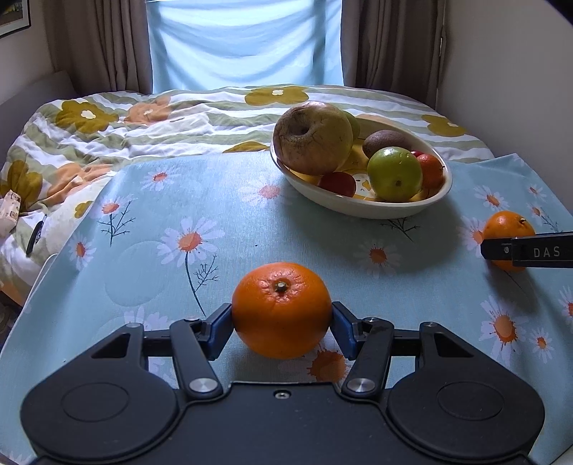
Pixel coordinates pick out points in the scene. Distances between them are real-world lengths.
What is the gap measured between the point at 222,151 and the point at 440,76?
127.4cm

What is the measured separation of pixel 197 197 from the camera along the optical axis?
267mm

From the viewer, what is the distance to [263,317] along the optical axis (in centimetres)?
12.2

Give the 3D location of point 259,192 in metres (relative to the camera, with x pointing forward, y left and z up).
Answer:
(0.268, 0.023, 0.057)

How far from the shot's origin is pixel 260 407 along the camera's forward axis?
5.5 centimetres

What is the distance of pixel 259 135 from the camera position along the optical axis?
2.483 ft

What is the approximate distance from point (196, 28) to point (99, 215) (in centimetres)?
145.6

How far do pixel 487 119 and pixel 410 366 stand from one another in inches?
47.93

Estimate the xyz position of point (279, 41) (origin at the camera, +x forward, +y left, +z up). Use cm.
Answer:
(115.9, 1.4, 114.9)

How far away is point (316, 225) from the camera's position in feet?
0.77

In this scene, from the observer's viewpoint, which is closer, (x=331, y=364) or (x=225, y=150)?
(x=331, y=364)

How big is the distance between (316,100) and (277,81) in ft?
1.88

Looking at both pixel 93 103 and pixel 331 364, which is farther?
pixel 93 103

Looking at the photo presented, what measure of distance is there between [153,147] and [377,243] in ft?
2.63

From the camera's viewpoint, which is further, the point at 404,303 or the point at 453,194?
the point at 453,194

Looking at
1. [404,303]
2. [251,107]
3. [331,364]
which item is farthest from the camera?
[251,107]

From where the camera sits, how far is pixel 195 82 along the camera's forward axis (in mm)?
1292

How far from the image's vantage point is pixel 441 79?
1048 millimetres

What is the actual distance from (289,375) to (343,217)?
0.486 ft

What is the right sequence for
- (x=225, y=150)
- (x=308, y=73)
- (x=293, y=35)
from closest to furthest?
(x=225, y=150) → (x=293, y=35) → (x=308, y=73)

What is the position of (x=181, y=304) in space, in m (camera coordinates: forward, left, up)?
(0.184, 0.074, -0.041)

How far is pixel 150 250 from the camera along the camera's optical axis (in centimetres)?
21.9

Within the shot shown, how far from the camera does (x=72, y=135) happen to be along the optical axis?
0.75 m
